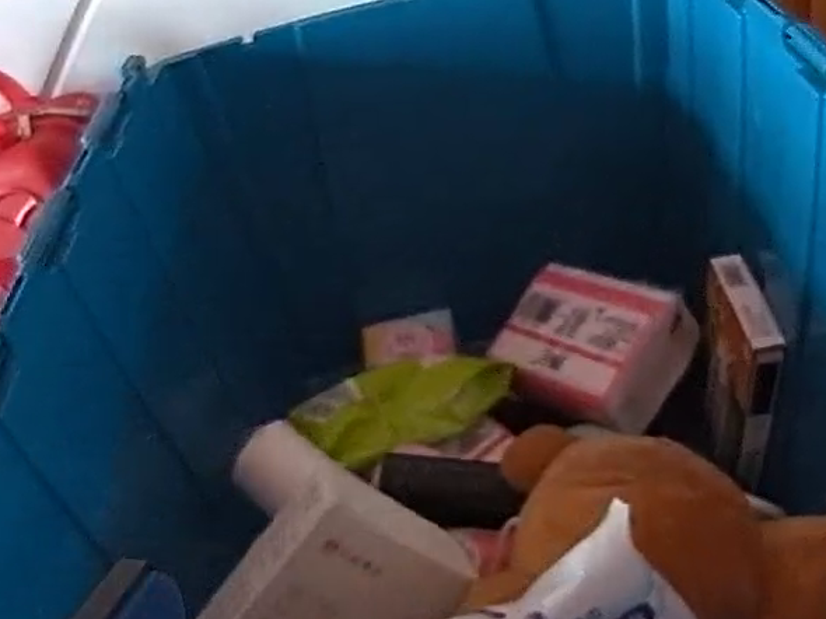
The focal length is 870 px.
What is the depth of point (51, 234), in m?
0.37
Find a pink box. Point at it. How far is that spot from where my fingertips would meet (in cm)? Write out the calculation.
Where the fingertips would meet: pixel (542, 556), depth ≈ 12.9 cm
Pink box: pixel (599, 334), depth ≈ 55.0 cm
Ahead = object depth − fingertip depth = 55.0 − 12.9 = 42.1 cm
Right of the fingertips ≈ 4.0 cm
Down from the fingertips ≈ -2.7 cm
Distance = √(ahead² + right² + down²) = √(42.1² + 4.0² + (-2.7)²) = 42.4 cm
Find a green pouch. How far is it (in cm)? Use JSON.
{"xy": [409, 406], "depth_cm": 53.4}
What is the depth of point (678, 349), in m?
0.55
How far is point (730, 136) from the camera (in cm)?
52.0
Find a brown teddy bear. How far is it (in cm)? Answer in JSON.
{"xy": [690, 524], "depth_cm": 32.8}
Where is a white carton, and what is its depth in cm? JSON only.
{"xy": [326, 595], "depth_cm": 35.2}
